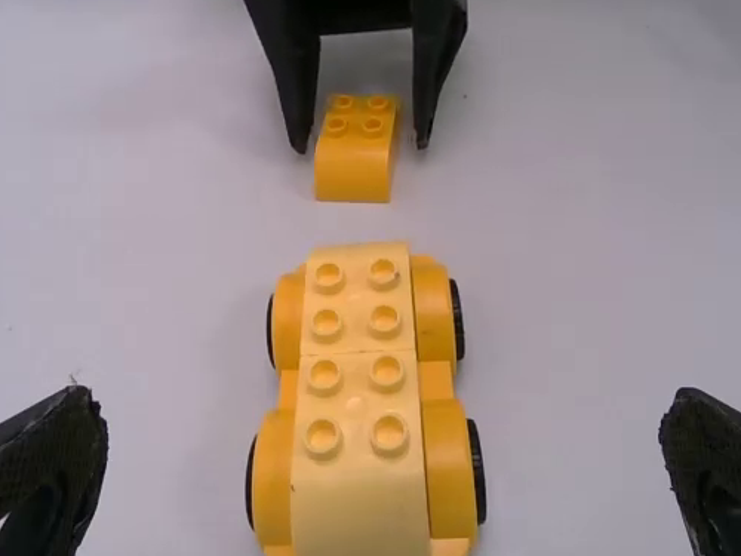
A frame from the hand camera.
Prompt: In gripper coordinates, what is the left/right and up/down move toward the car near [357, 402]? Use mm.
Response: left by 5; down by 35

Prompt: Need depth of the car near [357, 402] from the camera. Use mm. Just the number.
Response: 146

